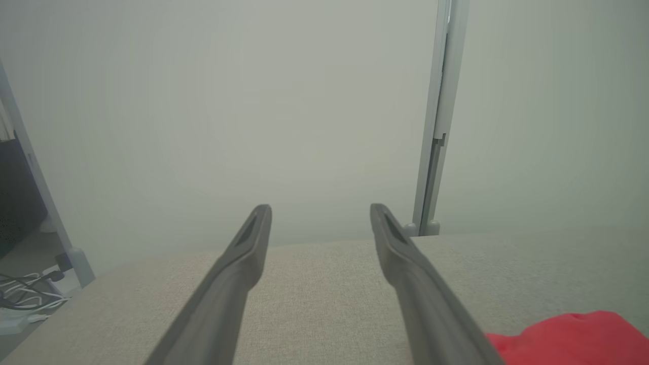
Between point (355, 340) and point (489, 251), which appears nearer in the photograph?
point (355, 340)

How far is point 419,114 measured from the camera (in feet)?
2.120

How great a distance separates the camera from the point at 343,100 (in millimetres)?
610

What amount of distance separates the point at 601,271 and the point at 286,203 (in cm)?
61.6

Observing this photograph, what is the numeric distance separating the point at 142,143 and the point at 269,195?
1.062ft

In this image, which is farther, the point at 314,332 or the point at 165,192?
the point at 165,192

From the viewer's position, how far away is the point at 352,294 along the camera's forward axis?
311 millimetres

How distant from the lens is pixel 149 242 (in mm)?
659

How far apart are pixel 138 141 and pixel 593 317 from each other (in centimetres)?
81.6

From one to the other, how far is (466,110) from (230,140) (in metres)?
0.614

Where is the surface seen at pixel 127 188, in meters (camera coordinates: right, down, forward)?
(-0.493, -0.013, 0.603)

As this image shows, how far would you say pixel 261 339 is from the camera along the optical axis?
0.838 ft

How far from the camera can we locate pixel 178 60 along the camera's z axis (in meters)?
0.532

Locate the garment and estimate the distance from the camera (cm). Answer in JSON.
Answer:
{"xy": [572, 336], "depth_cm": 20.5}

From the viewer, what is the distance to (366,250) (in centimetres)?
39.9

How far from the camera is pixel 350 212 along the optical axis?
711 millimetres

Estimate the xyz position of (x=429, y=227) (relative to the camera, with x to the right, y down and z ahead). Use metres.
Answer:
(0.320, 0.106, 0.763)

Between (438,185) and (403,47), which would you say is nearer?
(403,47)
